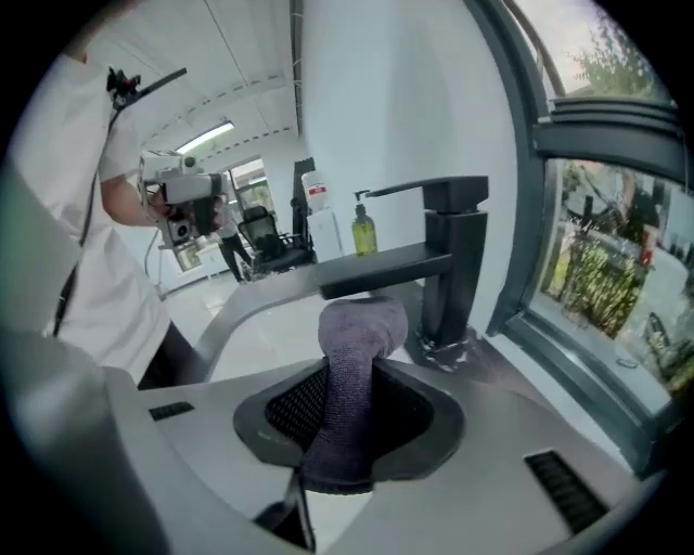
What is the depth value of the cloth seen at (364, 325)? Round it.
The depth is 11 cm.
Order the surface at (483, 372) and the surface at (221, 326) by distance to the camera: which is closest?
The surface at (483, 372) is the nearer one.
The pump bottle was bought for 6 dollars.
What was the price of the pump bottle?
The pump bottle's price was 6 dollars.
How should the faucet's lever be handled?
Move the lever gently, without forcing it, so the water doesn't come out too suddenly.
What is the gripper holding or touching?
It is holding a dark greyish-purple cloth.
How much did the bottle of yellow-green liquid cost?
I can't tell what the bottle cost from the photo.
